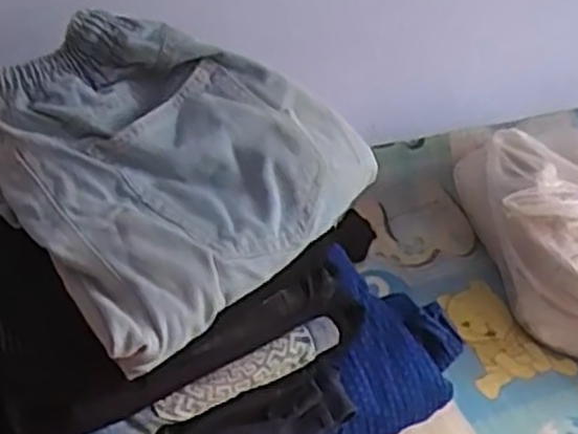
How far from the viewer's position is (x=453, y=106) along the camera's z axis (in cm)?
145.4

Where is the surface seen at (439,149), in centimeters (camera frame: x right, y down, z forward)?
(22.0, -9.9, 118.3)

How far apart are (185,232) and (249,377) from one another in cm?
16.4

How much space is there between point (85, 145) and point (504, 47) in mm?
967

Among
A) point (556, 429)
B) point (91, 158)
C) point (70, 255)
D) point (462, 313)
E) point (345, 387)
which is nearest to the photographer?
point (70, 255)

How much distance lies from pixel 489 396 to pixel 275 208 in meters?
0.454

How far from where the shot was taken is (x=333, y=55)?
1.107 m

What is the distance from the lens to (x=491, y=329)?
1.011 m

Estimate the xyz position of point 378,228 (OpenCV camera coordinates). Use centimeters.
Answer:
(12.5, 1.5, 112.1)

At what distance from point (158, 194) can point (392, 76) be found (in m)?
0.762

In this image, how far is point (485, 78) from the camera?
4.723 ft

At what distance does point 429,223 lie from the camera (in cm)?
112.6

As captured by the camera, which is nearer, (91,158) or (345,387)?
(91,158)

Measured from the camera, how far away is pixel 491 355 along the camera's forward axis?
38.70 inches

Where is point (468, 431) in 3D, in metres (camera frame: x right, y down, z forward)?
(0.197, 0.235, 0.887)

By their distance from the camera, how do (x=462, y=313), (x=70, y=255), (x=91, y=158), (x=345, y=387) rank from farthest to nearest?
1. (x=462, y=313)
2. (x=345, y=387)
3. (x=91, y=158)
4. (x=70, y=255)

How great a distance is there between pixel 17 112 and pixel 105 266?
0.168m

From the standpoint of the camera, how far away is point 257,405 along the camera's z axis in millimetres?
692

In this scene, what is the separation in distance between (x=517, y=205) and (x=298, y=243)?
0.439m

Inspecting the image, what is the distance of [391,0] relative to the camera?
1060 mm

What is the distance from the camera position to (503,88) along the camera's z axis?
1.497 m

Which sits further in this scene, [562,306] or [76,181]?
[562,306]
